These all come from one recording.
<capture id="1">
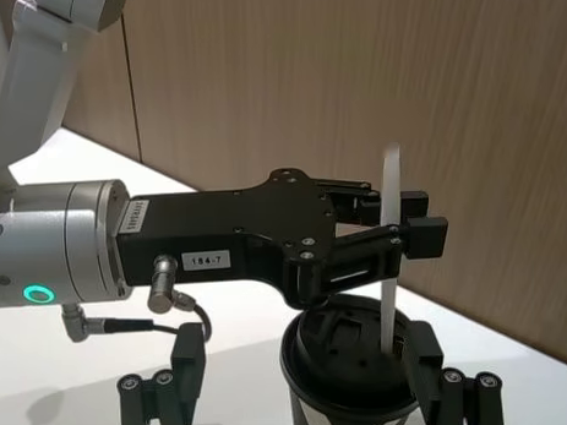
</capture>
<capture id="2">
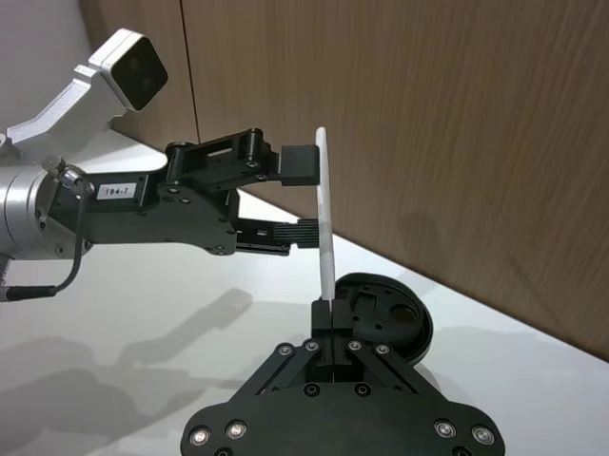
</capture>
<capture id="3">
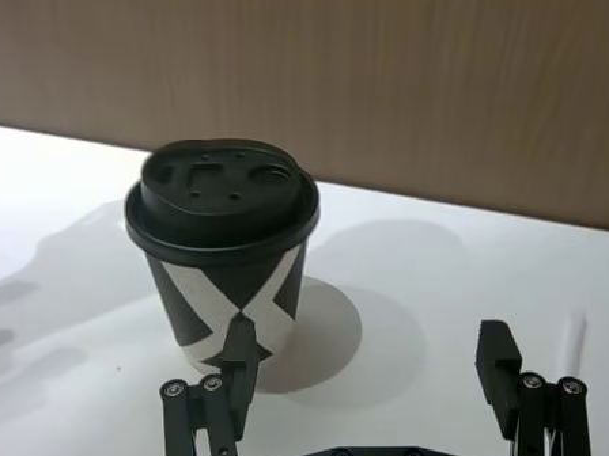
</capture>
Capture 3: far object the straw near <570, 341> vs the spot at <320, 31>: the spot at <320, 31>
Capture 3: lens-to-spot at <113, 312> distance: 313 millimeters
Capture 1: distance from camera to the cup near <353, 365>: 248 millimeters
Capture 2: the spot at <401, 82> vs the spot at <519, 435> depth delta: 58 millimeters
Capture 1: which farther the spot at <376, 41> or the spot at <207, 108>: the spot at <207, 108>
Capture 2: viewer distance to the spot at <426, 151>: 372 millimeters
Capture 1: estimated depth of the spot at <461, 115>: 354 millimeters
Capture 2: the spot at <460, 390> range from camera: 328 millimeters
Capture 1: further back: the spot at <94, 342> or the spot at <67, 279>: the spot at <94, 342>
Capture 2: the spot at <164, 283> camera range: 431 millimeters
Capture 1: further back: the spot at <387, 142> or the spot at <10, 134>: the spot at <387, 142>
